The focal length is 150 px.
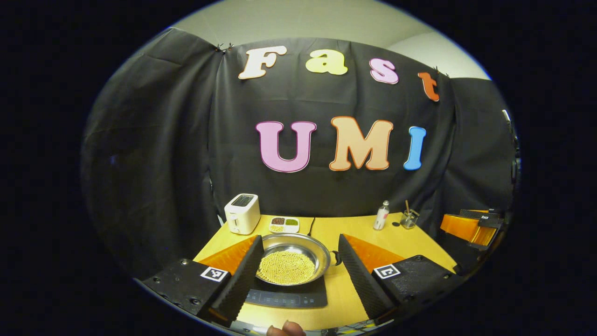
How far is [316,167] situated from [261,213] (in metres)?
0.459

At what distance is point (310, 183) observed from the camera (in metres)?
0.773

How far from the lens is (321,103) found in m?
0.656

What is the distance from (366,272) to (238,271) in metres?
0.085

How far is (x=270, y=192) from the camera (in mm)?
806

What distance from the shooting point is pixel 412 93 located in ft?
1.885

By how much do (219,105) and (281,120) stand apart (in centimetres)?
39.5

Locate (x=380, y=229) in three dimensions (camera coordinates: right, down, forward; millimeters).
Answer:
(433, 358, 654)

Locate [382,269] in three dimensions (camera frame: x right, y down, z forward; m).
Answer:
(0.053, 0.071, 0.063)

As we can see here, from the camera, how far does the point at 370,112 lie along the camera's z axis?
641 mm

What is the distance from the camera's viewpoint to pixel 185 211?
620 millimetres

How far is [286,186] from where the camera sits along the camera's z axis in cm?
78.9

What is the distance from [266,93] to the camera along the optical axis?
659 mm

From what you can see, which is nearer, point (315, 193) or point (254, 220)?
point (254, 220)

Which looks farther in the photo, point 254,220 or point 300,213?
point 300,213

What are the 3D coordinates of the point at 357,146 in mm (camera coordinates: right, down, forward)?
(286, -136, 693)

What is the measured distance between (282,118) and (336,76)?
0.384 meters

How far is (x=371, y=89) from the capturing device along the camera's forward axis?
1.985ft

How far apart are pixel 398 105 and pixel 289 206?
0.899 meters

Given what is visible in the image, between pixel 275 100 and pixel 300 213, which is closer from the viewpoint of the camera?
pixel 275 100

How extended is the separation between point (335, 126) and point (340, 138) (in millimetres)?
69
